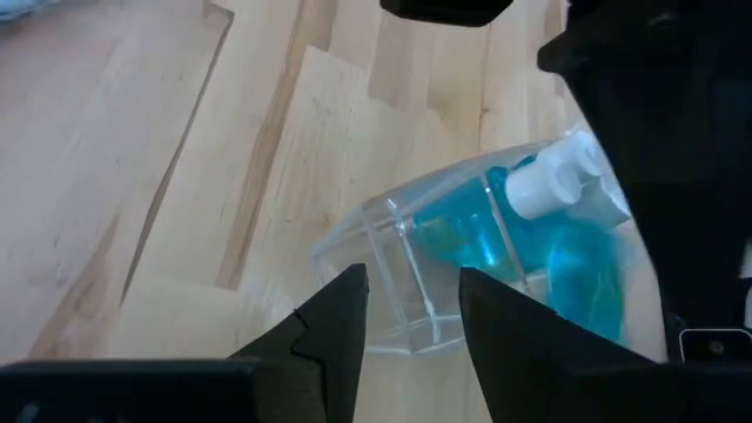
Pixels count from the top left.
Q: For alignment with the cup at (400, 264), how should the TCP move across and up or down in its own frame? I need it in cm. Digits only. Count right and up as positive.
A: [0.1, -4.6]
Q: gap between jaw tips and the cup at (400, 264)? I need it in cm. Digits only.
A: 10.9
